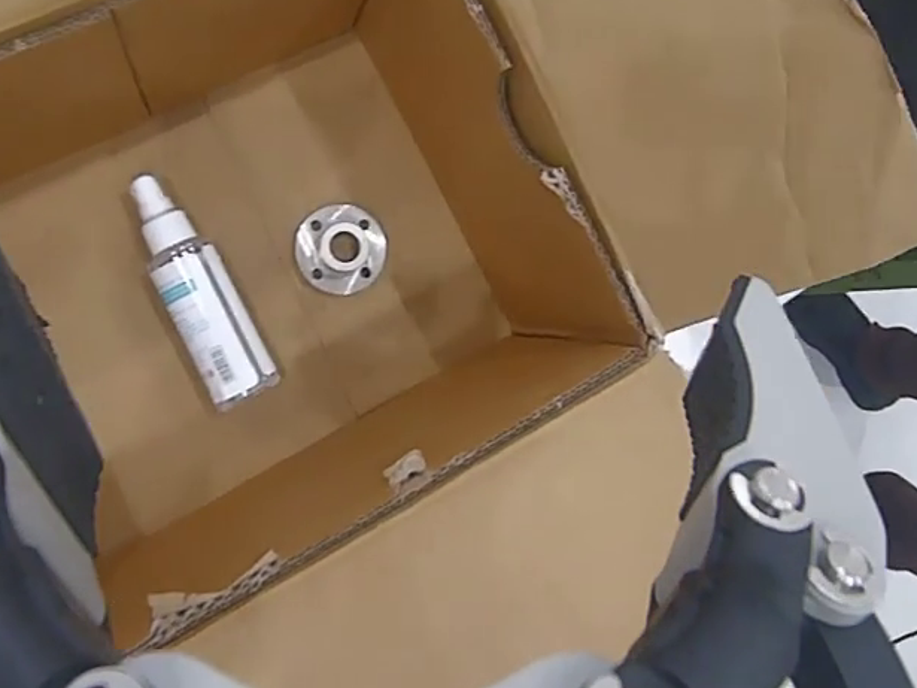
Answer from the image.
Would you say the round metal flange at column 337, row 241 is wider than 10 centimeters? No
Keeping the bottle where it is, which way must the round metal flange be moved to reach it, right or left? left
